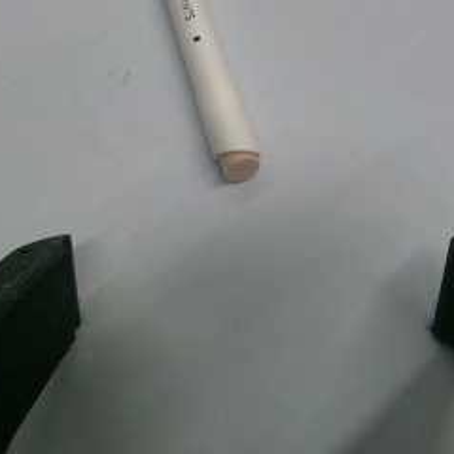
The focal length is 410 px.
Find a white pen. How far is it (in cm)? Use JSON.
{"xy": [227, 129], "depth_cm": 11.3}
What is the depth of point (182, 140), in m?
0.126
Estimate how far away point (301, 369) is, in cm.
9.6
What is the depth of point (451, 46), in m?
0.145
